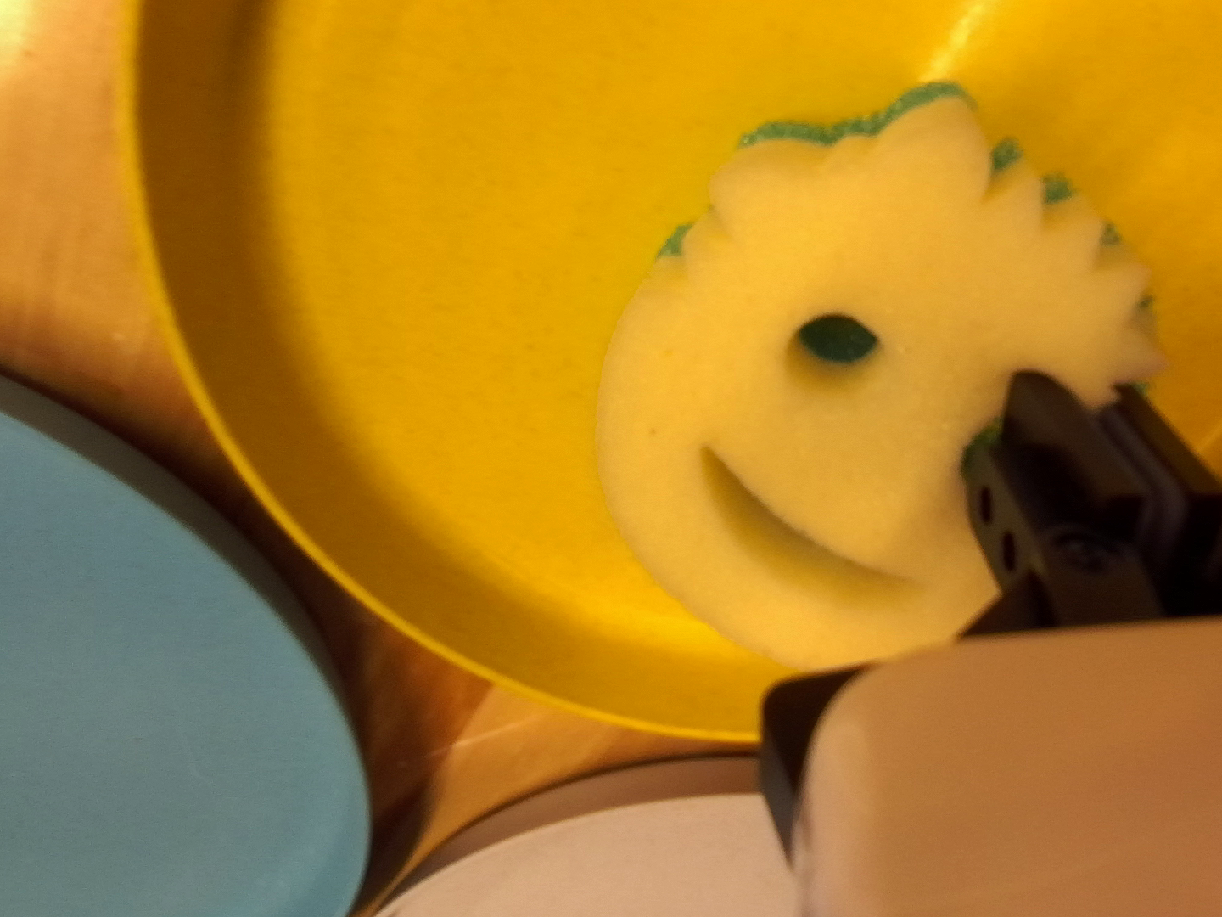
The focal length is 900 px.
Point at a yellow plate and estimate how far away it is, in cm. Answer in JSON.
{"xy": [424, 164], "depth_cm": 17.0}
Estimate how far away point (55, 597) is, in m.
0.213
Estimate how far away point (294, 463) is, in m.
0.184
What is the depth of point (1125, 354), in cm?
14.2
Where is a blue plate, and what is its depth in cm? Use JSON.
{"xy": [130, 778], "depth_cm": 24.4}
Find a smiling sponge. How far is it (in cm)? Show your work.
Pixel: (894, 272)
Edges: (689, 611), (1020, 156)
Apparent size = √((1020 - 689)² + (611 - 156)²) = 563 px
Actual size ≈ 9.5 cm
Depth = focal length · actual size / apparent size = 900 · 9.5 / 563 = 15.2 cm
